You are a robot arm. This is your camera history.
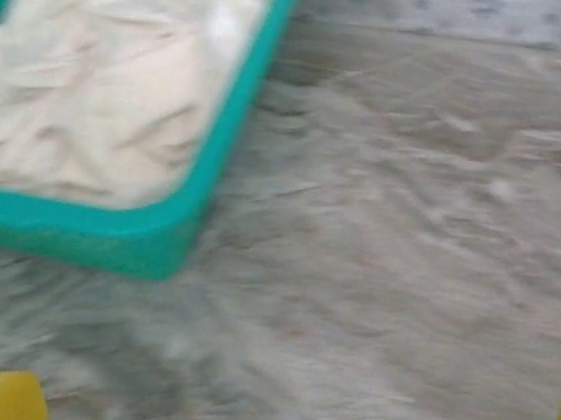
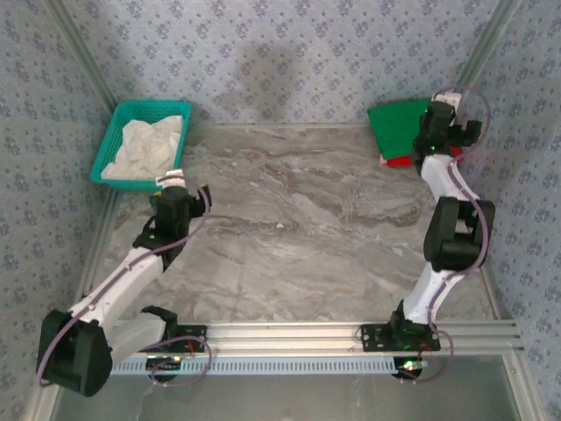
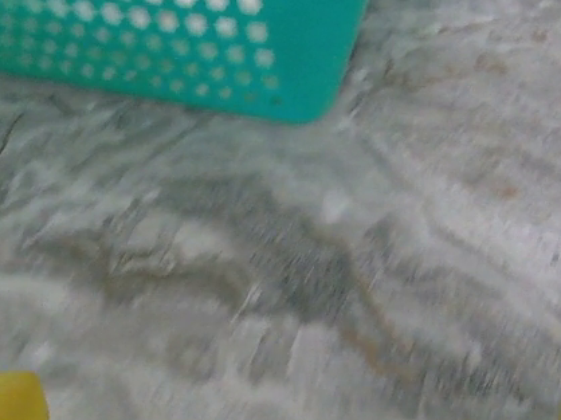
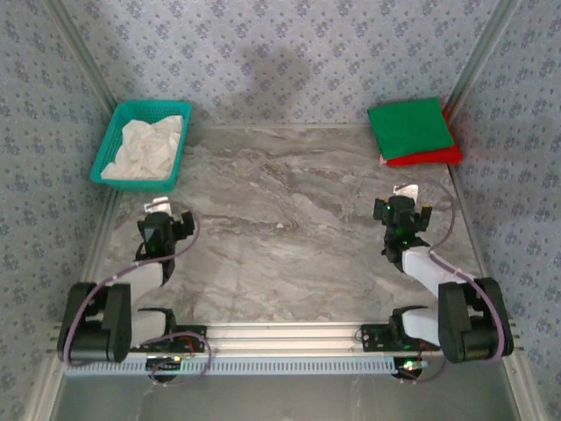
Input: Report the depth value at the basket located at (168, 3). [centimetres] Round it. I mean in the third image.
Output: 17 centimetres
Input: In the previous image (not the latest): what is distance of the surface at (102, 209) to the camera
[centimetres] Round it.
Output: 21 centimetres
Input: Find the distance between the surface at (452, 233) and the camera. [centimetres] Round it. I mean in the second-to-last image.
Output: 19 centimetres
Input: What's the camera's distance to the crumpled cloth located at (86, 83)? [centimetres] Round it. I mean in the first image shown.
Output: 35 centimetres
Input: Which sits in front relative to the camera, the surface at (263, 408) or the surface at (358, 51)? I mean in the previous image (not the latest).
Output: The surface at (263, 408)
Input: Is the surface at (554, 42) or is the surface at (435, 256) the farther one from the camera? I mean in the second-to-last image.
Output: The surface at (554, 42)
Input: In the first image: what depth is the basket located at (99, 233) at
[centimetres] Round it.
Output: 21 centimetres
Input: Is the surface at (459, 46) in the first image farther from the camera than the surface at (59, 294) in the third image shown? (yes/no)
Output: Yes
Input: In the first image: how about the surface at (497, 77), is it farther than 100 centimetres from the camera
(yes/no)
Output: No
